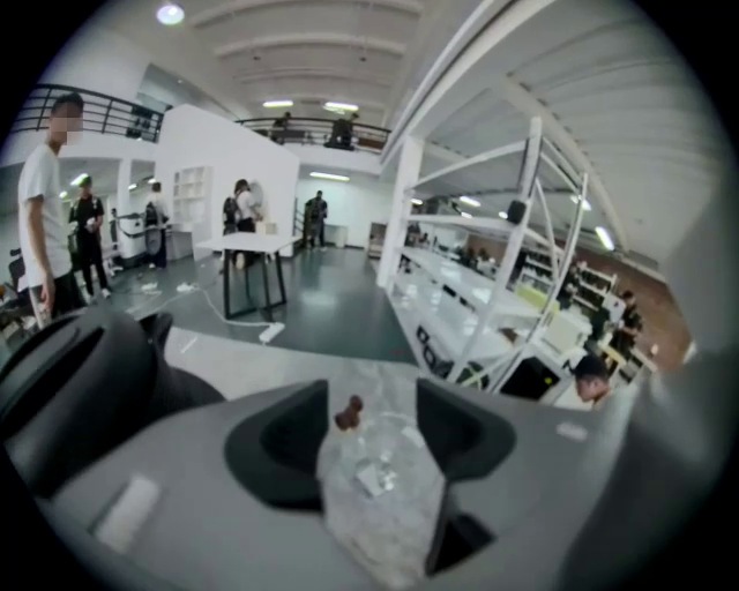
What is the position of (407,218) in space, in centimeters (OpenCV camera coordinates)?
(44.9, -100.4, 209.8)

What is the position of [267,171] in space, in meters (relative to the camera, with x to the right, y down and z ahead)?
(-1.948, -2.345, 2.543)

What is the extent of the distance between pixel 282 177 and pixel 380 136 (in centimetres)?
320.0

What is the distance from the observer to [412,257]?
1791mm

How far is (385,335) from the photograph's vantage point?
169.1 cm

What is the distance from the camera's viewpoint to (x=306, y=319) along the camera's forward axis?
1.665 metres

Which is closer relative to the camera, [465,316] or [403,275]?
[465,316]

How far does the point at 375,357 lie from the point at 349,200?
5346 mm

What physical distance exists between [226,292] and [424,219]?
1.931 meters

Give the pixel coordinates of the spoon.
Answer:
(348, 412)

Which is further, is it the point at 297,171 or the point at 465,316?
the point at 297,171

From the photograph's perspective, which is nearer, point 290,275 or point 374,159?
point 290,275

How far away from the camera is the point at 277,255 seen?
5.126 feet

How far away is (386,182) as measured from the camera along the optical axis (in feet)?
16.724

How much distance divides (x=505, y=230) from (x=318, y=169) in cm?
565.7

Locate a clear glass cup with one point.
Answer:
(377,471)

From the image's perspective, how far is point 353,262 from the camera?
4116 millimetres

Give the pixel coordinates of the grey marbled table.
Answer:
(393, 530)

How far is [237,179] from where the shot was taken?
8.064 ft

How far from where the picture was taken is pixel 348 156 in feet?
12.340
